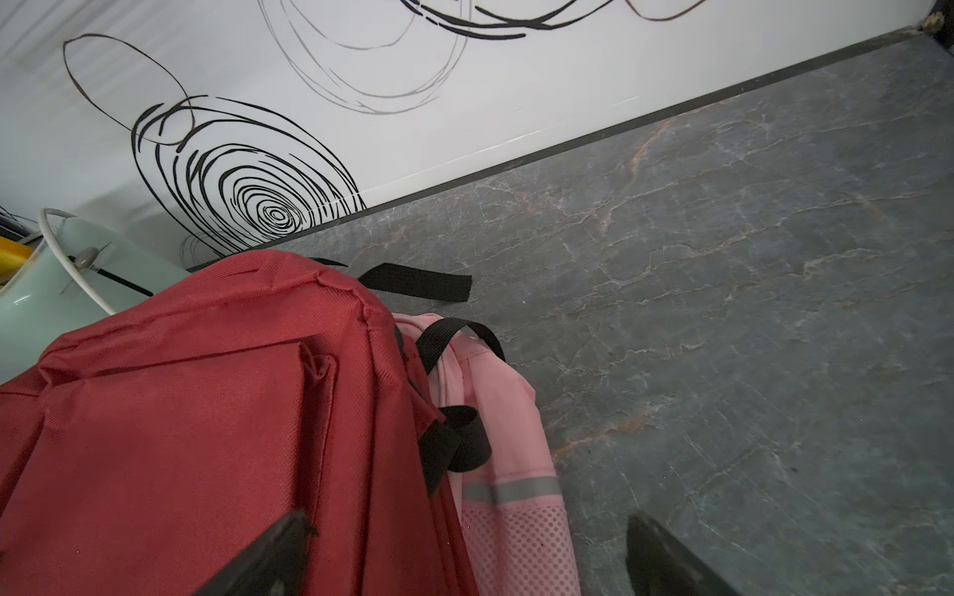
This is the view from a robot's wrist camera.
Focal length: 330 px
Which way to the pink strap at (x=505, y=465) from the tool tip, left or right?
right
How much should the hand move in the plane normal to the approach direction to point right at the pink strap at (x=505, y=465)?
right 0.021 m; down 0.085 m
